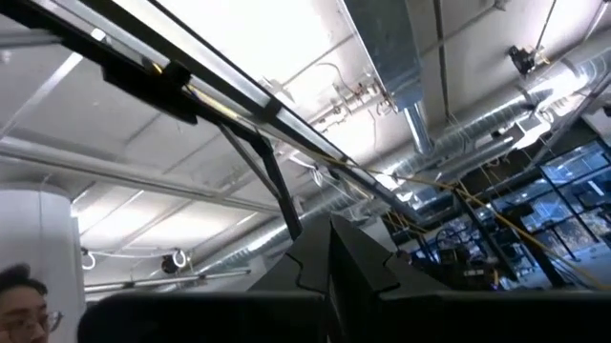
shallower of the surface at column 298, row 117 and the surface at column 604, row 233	The surface at column 298, row 117.
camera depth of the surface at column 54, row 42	0.52 metres.
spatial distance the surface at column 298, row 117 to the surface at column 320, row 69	1.01 metres.
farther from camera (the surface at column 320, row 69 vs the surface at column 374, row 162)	The surface at column 374, row 162.
